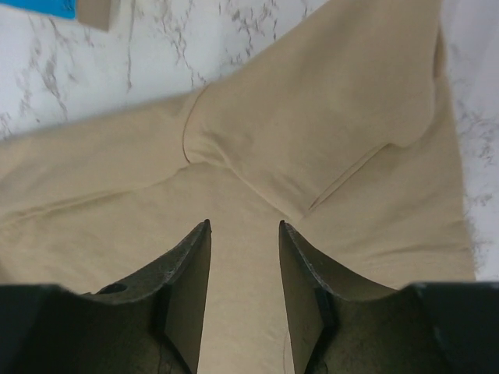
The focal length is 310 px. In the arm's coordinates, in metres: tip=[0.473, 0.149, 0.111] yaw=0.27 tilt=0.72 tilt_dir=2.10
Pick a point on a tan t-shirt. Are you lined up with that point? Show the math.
Tan t-shirt: at (328, 136)
Spot straight below the gripper: (270, 195)
Gap right in the image ≈ 0.042 m
Gap up in the image ≈ 0.043 m
Image right, in the arm's axes = (cos(yaw), sin(yaw)) = (cos(0.27), sin(0.27)) = (0.964, 0.267)
Image up, in the arm's axes = (-sin(yaw), cos(yaw)) = (-0.267, 0.964)
Move = gap right × image right + gap up × image up = 0.042 × (0.964, 0.267) + 0.043 × (-0.267, 0.964) = (0.029, 0.053) m
Target = tip + move = (0.473, 0.149) + (0.029, 0.053) = (0.502, 0.202) m
Length of the move = √(0.029² + 0.053²) = 0.060 m
Lined up (within 0.02 m)? 0.060 ≥ 0.02, so no
